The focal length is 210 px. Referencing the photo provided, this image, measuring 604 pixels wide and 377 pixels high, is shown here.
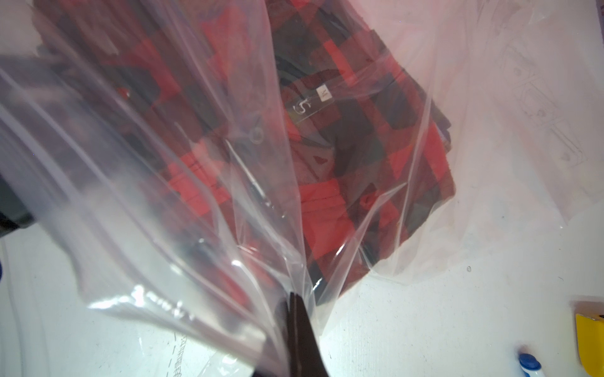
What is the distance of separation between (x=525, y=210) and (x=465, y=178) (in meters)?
0.08

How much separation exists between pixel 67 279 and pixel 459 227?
44.5 centimetres

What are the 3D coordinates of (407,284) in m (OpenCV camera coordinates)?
(0.132, 0.104, 0.243)

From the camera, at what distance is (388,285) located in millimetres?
243

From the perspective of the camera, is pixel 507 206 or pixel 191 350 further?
pixel 507 206

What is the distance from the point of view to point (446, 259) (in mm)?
249

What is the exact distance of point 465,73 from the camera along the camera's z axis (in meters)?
0.28

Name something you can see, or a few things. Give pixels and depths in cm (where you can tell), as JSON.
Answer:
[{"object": "shirt", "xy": [343, 146]}, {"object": "blue-capped pen", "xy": [529, 364], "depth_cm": 23.0}]

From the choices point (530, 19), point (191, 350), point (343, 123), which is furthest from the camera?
point (530, 19)

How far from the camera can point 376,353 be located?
0.23m

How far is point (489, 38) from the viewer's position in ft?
0.95

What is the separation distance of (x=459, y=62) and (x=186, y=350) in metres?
0.47

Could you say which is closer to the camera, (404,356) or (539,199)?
(404,356)

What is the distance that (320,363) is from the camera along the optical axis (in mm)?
61

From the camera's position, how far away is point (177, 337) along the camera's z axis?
0.735ft

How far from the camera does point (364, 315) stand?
0.778 feet

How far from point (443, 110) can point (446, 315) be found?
23.2 centimetres

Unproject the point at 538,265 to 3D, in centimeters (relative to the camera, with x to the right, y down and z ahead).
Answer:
(29.3, 8.6, 25.2)
